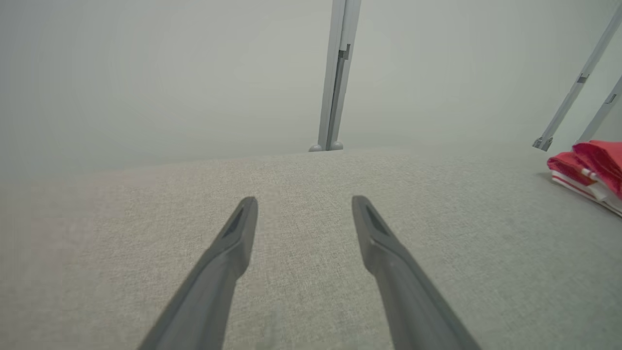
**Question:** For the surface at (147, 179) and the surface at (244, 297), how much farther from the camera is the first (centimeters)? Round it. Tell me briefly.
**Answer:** The surface at (147, 179) sits 12 cm further back.

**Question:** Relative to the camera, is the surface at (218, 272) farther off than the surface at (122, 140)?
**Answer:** no

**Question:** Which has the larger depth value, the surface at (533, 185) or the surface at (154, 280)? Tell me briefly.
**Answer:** It would be the surface at (533, 185).

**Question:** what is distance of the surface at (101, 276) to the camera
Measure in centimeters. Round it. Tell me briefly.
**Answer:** About 17 cm.

